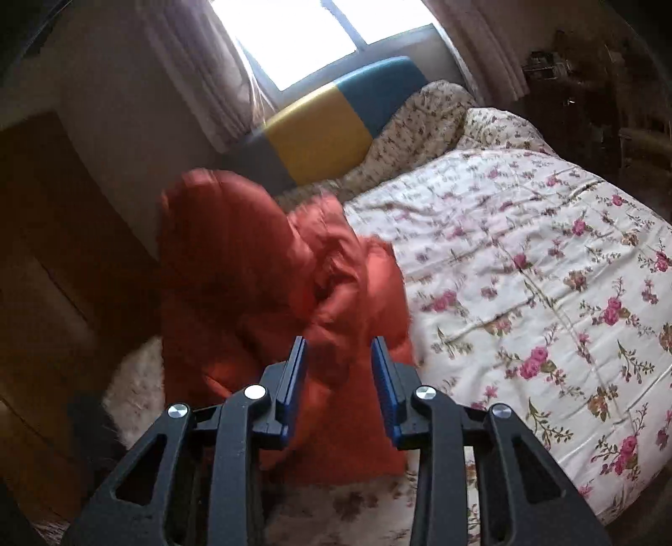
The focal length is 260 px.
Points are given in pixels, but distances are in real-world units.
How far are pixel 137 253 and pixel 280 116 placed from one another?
148.6cm

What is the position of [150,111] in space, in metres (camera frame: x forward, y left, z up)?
(0.991, 1.137, 1.024)

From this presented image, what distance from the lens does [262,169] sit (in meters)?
1.052

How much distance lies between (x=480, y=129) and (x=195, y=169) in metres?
1.510

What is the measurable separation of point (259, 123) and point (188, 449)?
4.435ft

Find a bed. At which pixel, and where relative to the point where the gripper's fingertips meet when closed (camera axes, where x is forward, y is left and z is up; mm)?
(546, 273), offset (68, -214, 42)

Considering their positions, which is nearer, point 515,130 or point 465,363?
point 465,363

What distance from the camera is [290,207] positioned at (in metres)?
1.067

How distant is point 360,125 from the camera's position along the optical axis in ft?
3.112

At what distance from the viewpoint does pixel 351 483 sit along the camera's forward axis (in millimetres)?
156

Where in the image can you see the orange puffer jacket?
[273, 294]

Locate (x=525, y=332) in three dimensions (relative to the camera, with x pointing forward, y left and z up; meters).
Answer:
(0.176, -0.166, -0.047)

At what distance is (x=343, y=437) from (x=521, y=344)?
16.2 centimetres

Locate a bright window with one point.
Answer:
(303, 33)

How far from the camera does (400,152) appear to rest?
0.962 m

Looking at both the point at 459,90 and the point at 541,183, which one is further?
the point at 459,90

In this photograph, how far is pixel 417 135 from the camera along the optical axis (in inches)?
36.40

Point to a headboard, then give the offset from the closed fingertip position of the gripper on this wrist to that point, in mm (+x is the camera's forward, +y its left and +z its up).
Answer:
(328, 122), offset (821, 35, 710)

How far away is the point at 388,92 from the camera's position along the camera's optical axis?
0.888m

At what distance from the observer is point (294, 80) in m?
1.101
